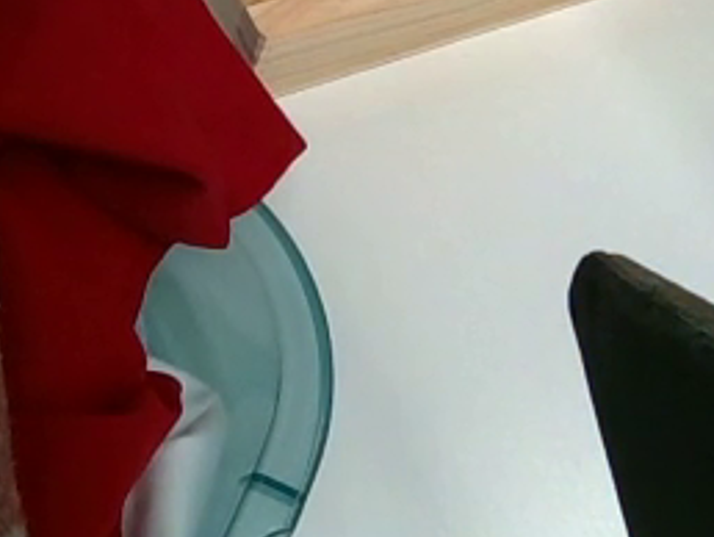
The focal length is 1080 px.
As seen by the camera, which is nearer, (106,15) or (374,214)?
(106,15)

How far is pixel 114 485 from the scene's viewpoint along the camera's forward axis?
0.870 ft

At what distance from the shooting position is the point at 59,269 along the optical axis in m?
0.273

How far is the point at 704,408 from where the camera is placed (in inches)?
4.40

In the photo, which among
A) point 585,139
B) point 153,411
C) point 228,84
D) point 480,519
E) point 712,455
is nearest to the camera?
point 712,455

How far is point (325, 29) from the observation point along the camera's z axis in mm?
418

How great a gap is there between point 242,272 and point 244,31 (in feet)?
0.398

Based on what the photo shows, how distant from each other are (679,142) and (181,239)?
274mm

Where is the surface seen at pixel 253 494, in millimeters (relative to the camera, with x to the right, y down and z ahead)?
(-29, 61, 305)

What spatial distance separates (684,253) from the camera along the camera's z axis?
1.562 ft

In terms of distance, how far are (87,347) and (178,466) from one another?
0.057m

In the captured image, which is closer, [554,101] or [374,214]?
[374,214]

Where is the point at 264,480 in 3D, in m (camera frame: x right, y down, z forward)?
(-0.026, 0.058, 0.307)

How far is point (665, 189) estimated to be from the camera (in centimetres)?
48.7

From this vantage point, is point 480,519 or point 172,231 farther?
point 480,519

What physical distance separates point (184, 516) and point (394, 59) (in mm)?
242

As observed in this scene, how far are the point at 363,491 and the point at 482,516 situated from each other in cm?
4.5

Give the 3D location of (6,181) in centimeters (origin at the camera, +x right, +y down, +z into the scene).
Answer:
(-8.9, -2.2, 26.7)

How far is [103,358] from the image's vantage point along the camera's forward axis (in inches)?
10.75

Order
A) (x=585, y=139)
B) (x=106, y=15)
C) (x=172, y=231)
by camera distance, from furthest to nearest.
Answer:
(x=585, y=139)
(x=172, y=231)
(x=106, y=15)

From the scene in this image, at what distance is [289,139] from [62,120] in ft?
0.399

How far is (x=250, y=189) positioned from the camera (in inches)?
12.99

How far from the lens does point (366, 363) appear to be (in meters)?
0.416
